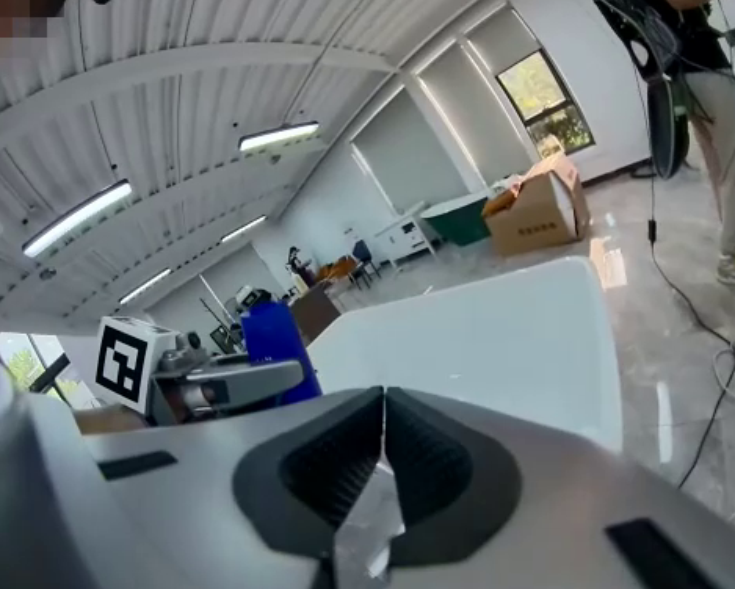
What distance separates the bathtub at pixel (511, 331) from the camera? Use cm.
79 cm

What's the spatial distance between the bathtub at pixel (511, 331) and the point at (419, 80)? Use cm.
373 cm

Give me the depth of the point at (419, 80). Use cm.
259 cm

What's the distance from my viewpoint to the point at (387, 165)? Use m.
3.77 m

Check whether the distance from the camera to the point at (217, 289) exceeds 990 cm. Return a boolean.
False

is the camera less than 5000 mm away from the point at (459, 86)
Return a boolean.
True

